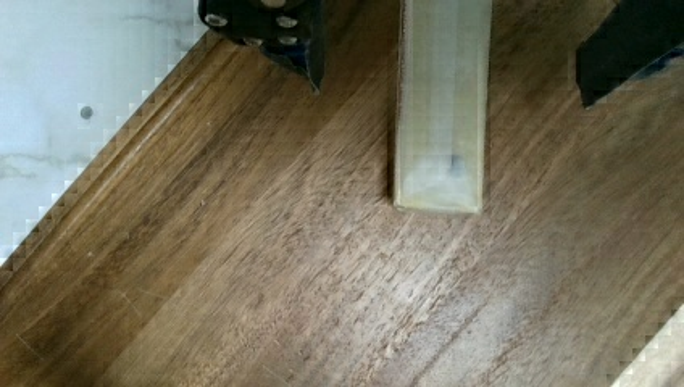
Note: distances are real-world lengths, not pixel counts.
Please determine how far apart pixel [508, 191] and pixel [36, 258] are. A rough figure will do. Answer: 208 millimetres
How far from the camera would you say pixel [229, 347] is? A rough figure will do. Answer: 214 millimetres
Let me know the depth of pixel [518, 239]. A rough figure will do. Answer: 211 millimetres
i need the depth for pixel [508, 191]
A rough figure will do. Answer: 212 millimetres
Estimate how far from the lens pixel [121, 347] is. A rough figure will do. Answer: 216 millimetres
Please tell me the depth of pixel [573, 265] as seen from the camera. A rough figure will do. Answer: 209 millimetres
